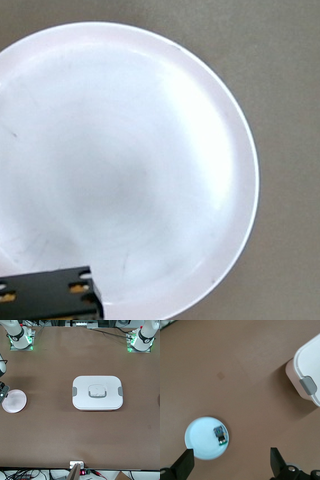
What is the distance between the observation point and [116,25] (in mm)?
232

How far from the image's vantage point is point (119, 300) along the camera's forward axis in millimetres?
268

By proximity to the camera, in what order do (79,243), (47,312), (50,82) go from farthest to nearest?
1. (79,243)
2. (50,82)
3. (47,312)

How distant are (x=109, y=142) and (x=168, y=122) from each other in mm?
36

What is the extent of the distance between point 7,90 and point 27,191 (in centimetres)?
6.2

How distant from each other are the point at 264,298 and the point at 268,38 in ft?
0.509

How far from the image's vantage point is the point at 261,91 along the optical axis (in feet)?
0.842

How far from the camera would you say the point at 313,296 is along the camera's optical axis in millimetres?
283

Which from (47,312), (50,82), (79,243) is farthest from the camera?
(79,243)

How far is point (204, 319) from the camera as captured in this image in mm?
284

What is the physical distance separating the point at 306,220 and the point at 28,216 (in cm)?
16.8

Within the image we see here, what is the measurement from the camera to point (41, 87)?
0.246m

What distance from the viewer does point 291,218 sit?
0.892ft

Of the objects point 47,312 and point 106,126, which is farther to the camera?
point 106,126

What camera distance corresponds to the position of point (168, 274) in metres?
0.267

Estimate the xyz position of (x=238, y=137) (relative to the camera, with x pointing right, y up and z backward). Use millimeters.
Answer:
(41, 12, -248)

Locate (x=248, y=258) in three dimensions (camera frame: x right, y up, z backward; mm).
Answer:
(53, -61, -276)

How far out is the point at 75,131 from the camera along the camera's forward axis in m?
0.254

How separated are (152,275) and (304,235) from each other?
0.309 feet

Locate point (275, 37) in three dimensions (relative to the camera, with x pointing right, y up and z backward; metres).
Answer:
(0.060, 0.065, -0.251)

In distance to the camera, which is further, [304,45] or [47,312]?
[304,45]

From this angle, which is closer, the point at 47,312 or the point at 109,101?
the point at 47,312

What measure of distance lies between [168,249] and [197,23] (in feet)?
0.429
